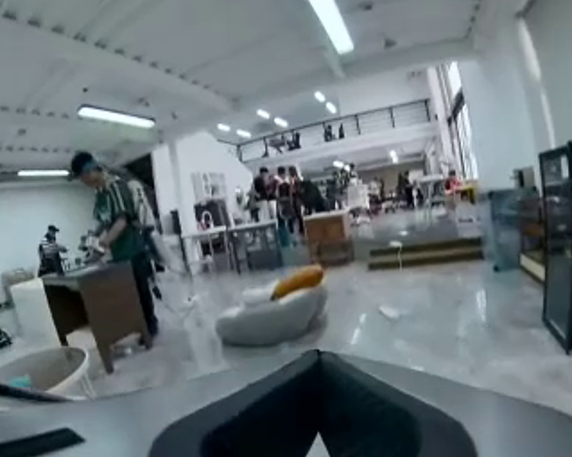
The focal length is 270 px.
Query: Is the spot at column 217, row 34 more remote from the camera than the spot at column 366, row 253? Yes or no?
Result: no
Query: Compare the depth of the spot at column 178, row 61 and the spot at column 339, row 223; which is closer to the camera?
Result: spot at column 178, row 61
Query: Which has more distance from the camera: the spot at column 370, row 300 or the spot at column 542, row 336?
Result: spot at column 370, row 300
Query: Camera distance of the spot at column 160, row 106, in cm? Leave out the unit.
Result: 383
